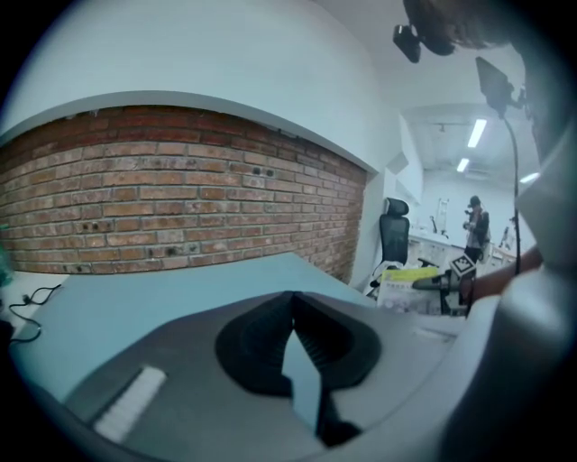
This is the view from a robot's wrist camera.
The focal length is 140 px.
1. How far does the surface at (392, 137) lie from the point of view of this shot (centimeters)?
around 93.1 centimeters
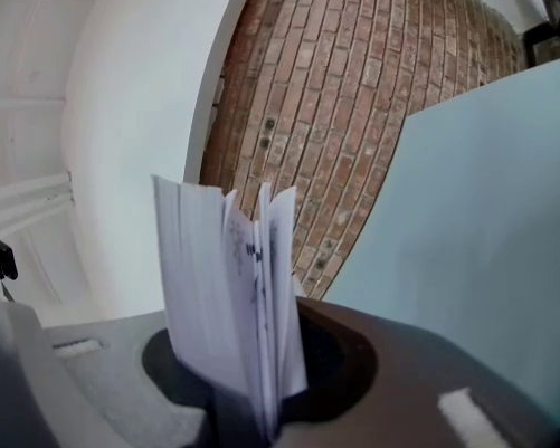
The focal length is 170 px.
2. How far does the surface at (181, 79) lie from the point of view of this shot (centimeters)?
around 39.5 centimeters
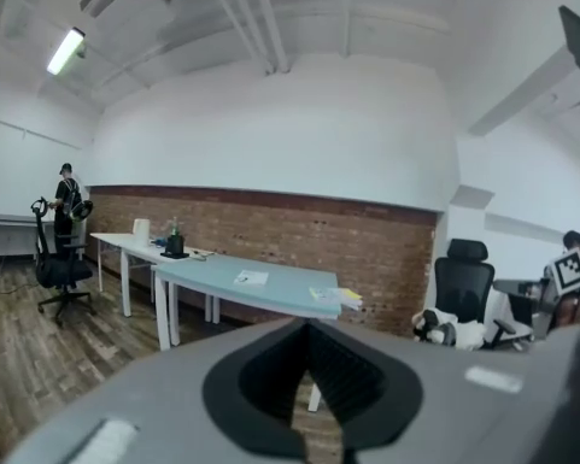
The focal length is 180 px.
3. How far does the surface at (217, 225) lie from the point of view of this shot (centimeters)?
around 181.1 centimeters
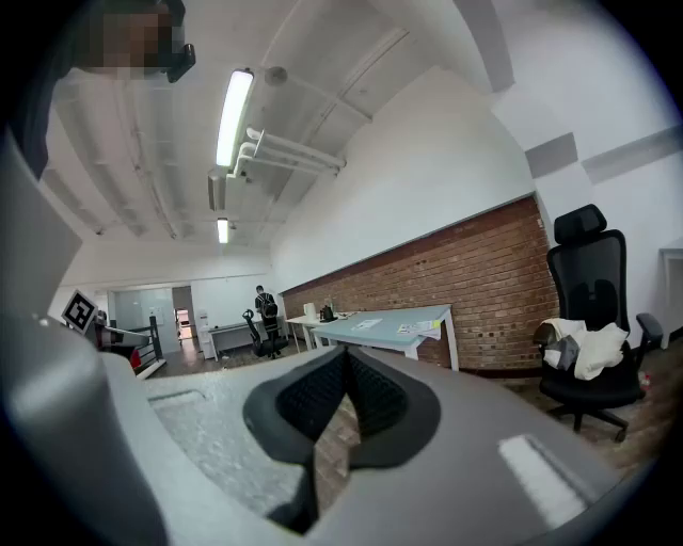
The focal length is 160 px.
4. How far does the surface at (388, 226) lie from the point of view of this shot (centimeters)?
around 157.2 centimeters
